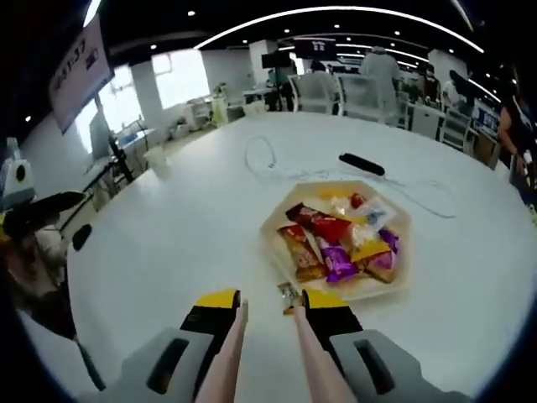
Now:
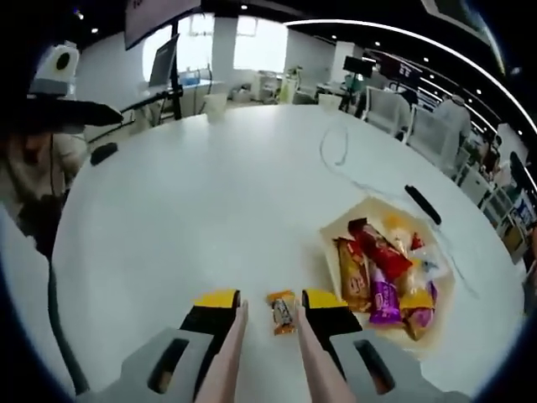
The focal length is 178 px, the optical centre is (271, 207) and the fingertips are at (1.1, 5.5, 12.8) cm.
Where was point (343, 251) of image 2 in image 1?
[286, 237]
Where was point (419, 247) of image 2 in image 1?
[361, 204]
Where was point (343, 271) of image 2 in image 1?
[291, 253]
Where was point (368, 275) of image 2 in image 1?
[316, 246]
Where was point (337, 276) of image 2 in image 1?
[285, 259]
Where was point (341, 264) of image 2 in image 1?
[288, 247]
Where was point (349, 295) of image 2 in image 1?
[301, 268]
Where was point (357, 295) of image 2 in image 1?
[308, 266]
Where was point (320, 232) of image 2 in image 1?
[260, 231]
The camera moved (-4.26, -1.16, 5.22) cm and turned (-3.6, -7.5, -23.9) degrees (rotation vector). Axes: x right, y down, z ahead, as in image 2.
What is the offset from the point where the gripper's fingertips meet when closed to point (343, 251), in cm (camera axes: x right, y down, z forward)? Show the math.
Same point in image 1: (286, 237)
Lens distortion: too large to triangulate
Depth by eye ~ 17.4 cm
Right of the camera ~ 7.6 cm
Down from the camera ~ 4.6 cm
Offset = (right, down, depth) - fingertips = (7.6, 4.6, 17.4) - (1.1, 5.5, 12.8) = (6.5, -0.9, 4.6) cm
Would the fingertips close on that exact spot? no
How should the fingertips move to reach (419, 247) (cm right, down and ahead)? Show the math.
Same point in image 1: (361, 204)
Lens distortion: too large to triangulate
Depth by eye ~ 17.9 cm
Right of the camera ~ 20.4 cm
Down from the camera ~ 5.4 cm
Offset = (right, down, depth) - fingertips = (20.4, 5.4, 17.9) - (1.1, 5.5, 12.8) = (19.3, -0.1, 5.1) cm
Would the fingertips close on that exact spot? no
